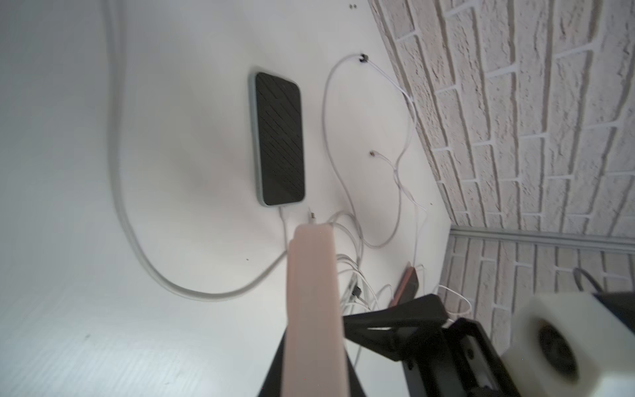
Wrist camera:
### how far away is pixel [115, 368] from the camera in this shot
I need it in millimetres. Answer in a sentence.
Pixel [115, 368] lies at roughly 184 mm from the camera.

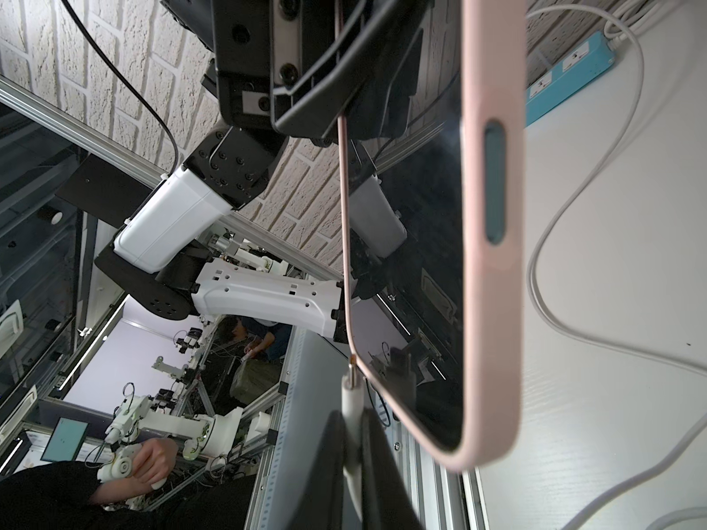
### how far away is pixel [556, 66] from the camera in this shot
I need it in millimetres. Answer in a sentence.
Pixel [556, 66] lies at roughly 445 mm from the camera.

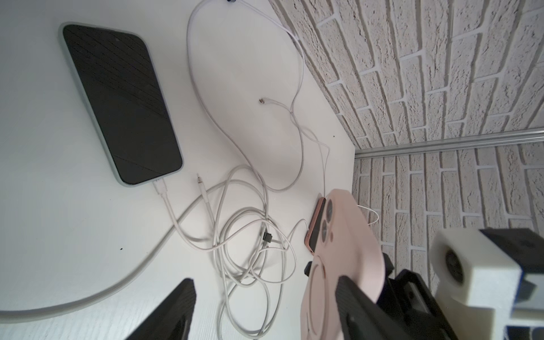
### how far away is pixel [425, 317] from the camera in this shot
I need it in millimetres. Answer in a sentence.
Pixel [425, 317] lies at roughly 150 mm from the camera.

